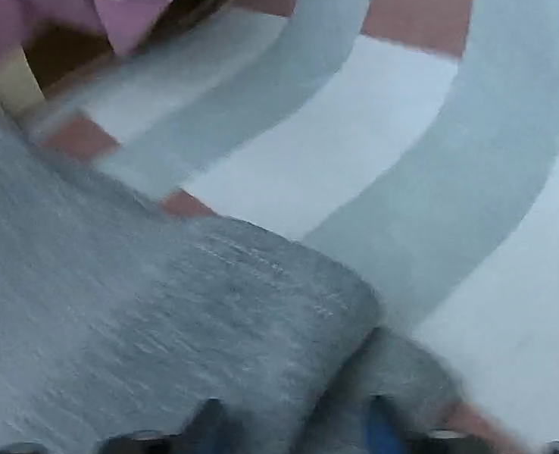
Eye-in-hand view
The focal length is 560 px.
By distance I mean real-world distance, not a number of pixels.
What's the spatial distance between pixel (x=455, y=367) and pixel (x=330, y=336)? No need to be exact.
5cm
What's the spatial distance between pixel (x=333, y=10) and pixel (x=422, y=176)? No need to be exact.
13cm
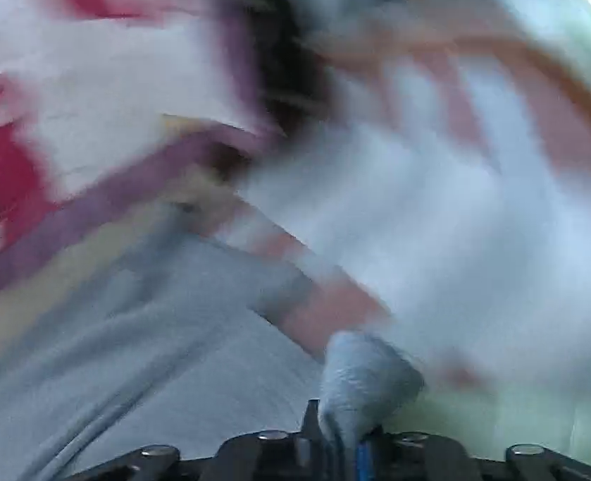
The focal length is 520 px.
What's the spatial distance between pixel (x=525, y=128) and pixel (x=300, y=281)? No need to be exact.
22cm
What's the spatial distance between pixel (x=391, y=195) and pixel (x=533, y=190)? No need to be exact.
16cm
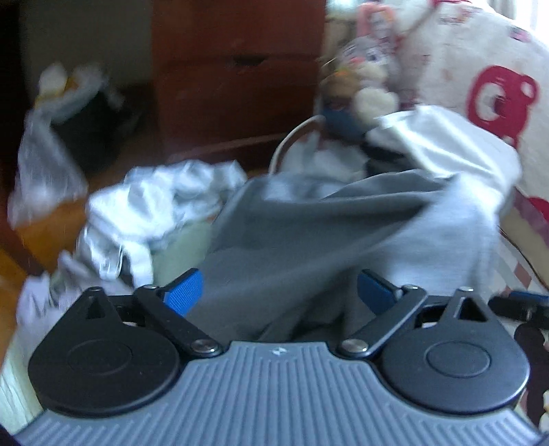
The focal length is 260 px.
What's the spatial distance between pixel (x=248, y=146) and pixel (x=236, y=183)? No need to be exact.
10cm
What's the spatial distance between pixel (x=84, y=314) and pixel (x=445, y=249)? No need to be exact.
20cm
